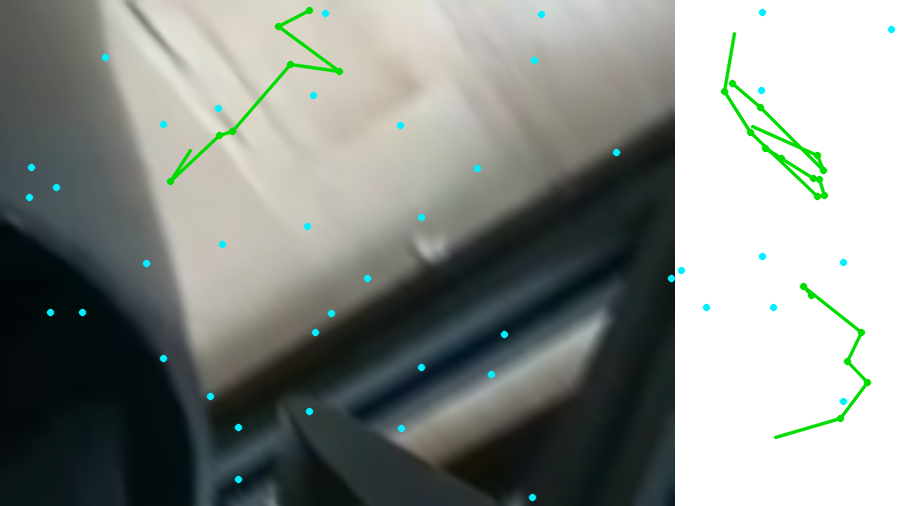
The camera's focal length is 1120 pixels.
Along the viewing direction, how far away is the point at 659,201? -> roughly 245 millimetres
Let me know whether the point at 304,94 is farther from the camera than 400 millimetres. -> no
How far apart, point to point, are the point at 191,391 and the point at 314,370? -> roughly 165 millimetres
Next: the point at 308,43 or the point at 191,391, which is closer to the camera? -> the point at 191,391
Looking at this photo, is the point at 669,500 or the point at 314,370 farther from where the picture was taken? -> the point at 314,370
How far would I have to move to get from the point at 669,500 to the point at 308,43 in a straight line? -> roughly 108 millimetres
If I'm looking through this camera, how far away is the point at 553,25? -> roughly 241 millimetres
